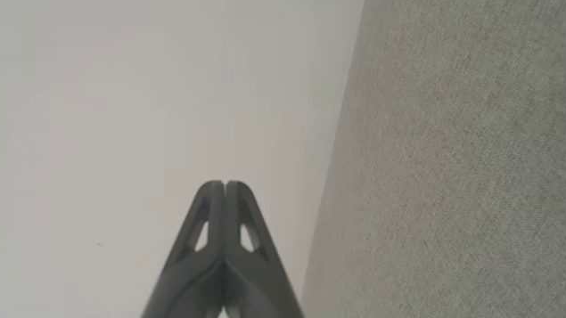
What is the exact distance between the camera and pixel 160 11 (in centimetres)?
46.9

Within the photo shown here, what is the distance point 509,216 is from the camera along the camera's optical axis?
193 mm

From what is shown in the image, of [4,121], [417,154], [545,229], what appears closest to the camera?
[545,229]

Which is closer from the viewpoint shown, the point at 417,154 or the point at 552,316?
the point at 552,316

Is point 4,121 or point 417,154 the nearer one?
point 417,154

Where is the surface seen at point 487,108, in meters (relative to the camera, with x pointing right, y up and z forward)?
(0.087, 0.022, 0.203)

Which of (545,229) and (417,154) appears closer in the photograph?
(545,229)

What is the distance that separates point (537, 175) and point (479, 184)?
0.110 ft

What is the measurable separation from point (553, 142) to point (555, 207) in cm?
2.3

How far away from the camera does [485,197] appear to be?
20.6 centimetres

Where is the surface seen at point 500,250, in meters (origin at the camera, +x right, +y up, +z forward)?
(0.089, -0.038, 0.200)

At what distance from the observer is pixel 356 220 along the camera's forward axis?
0.380 metres

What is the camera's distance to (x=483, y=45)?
0.663ft

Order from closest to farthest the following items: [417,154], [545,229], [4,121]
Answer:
[545,229] → [417,154] → [4,121]

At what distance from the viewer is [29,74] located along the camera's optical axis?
1.528 feet

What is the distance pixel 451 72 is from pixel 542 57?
0.059 m

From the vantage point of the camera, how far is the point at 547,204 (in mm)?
173

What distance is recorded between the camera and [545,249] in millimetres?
177

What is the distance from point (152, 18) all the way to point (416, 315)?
1.267 feet

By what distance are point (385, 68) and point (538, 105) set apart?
151 mm

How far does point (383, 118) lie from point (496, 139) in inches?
4.86

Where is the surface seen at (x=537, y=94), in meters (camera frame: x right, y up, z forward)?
(0.093, 0.024, 0.174)

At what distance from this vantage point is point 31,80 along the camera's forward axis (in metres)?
0.469
